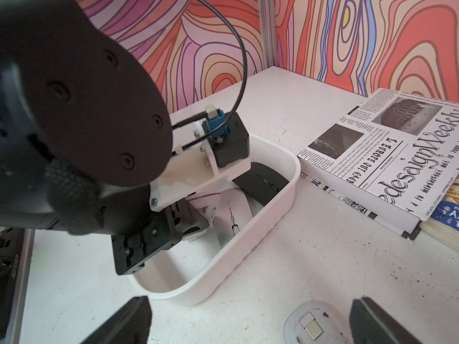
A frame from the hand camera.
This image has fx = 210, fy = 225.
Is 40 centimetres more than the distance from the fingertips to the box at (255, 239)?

Yes.

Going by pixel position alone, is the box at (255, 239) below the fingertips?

No.

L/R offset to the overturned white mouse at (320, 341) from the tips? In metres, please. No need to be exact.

Right by 0.06 metres.

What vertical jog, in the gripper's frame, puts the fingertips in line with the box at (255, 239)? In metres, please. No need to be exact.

Down by 0.09 metres.

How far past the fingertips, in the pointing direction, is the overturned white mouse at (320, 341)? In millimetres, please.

About 64 millimetres.

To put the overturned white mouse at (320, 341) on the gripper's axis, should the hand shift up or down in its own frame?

Down.

